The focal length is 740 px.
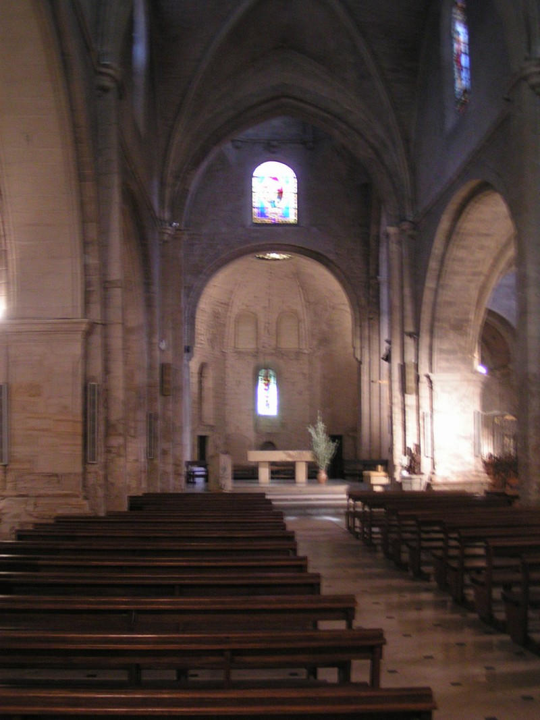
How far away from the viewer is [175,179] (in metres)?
19.9

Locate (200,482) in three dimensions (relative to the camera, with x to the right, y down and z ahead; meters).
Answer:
(-2.51, 4.43, 26.78)

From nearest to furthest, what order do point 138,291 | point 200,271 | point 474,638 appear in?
point 474,638 < point 138,291 < point 200,271

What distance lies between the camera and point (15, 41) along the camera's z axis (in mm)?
9234

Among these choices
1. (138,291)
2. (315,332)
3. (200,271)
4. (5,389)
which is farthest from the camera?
(315,332)

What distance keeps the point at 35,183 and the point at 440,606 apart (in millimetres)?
7708

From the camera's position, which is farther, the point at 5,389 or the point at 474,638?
the point at 5,389

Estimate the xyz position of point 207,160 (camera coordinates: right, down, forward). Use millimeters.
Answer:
(-1770, -5645, 20953)

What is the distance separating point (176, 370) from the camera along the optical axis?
20.6 meters

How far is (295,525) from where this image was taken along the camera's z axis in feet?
52.6

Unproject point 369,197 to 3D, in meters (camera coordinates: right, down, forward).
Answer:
(3.70, -6.05, 27.47)

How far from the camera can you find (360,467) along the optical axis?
2598 centimetres

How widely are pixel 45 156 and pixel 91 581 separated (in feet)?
23.2

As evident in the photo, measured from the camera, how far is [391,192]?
20125 mm

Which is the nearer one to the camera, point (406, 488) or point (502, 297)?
point (406, 488)

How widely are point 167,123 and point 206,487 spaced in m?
10.8

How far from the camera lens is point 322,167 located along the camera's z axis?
2742 centimetres

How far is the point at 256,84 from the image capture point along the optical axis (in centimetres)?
2048

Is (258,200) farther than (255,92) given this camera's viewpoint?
Yes

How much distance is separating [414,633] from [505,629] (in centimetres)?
82

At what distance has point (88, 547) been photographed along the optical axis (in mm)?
6812

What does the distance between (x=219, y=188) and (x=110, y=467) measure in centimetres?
1753

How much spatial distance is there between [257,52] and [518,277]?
11.7 m
